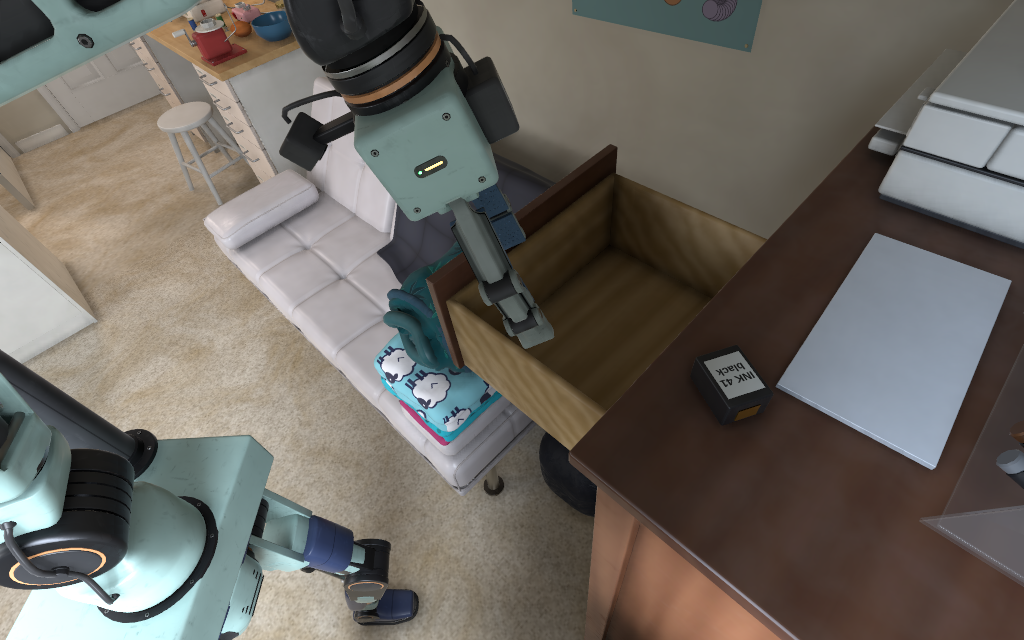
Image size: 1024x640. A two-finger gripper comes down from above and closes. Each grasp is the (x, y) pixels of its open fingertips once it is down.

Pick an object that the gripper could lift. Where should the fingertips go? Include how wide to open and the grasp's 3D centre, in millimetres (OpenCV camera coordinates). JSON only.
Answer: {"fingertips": [[704, 351], [781, 421]], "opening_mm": 89, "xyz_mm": [206, 58, 456]}

